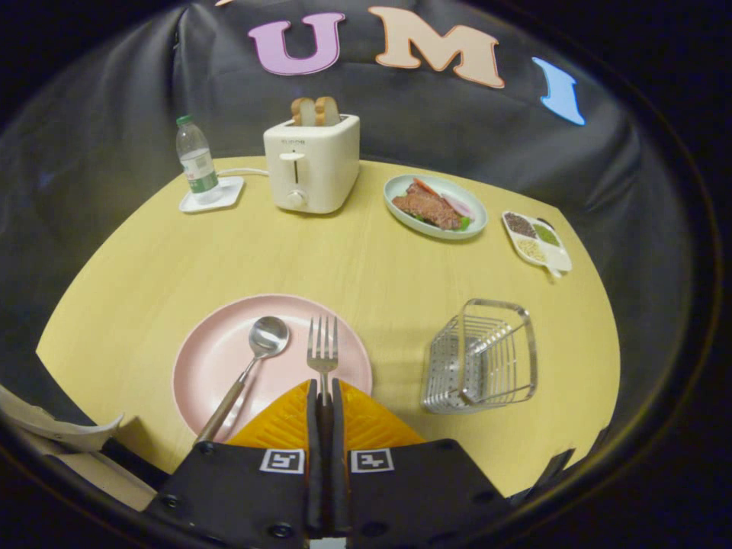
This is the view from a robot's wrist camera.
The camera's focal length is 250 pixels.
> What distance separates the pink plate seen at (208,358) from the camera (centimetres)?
22.8
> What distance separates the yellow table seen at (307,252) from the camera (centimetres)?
36.5
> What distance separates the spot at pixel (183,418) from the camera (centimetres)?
16.2
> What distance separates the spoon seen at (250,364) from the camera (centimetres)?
22.8
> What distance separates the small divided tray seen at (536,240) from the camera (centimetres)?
41.0
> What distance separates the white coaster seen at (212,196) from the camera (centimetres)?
43.4
